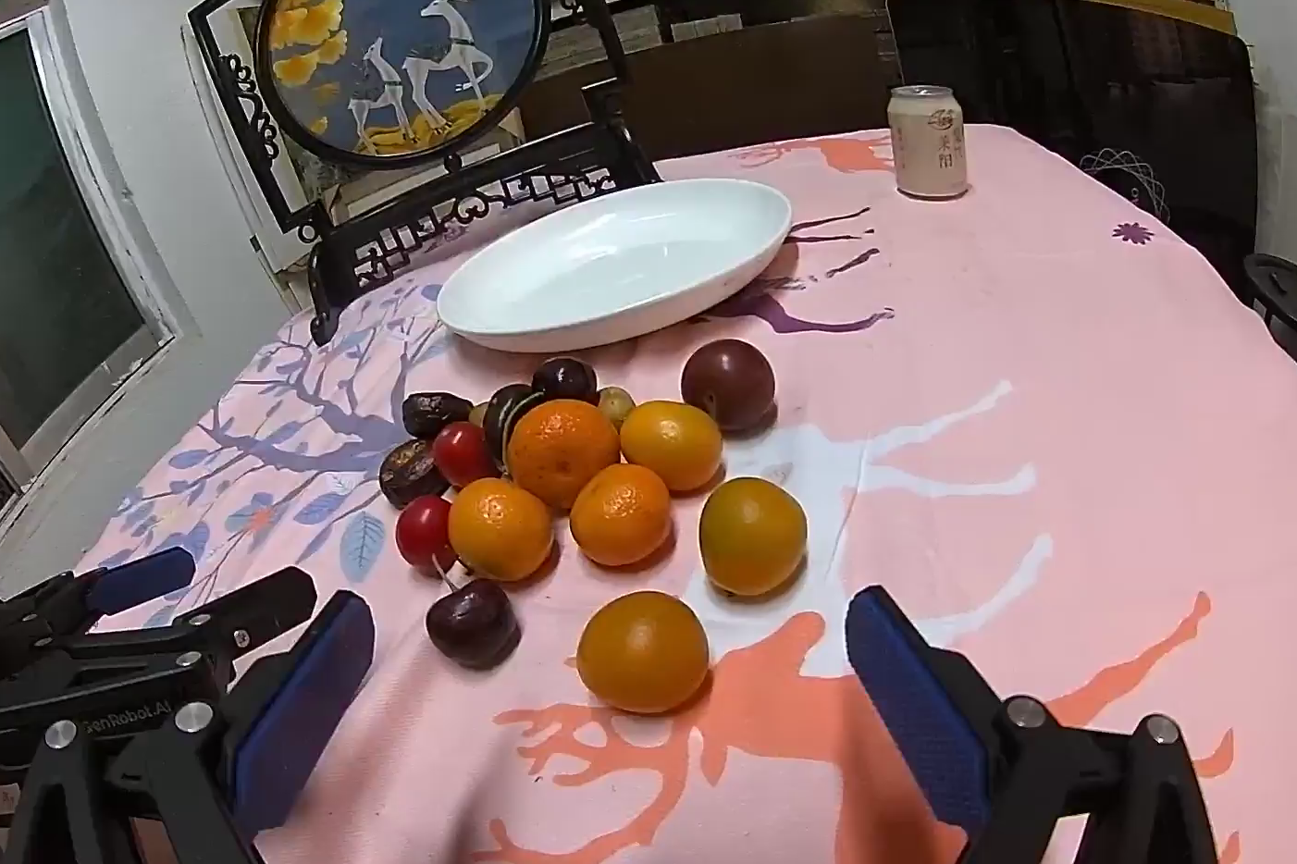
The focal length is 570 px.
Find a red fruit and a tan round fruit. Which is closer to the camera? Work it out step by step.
Red fruit: at (423, 539), depth ~ 21.8 cm
Tan round fruit: at (751, 527), depth ~ 16.7 cm
Compare the depths: 16.7 < 21.8
Closer: tan round fruit
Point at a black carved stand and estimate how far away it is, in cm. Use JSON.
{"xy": [586, 159], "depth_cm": 55.2}
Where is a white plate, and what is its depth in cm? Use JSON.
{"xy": [623, 264], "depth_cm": 42.5}
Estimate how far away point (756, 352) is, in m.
0.236
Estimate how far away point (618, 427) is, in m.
0.244
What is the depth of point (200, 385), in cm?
114.6
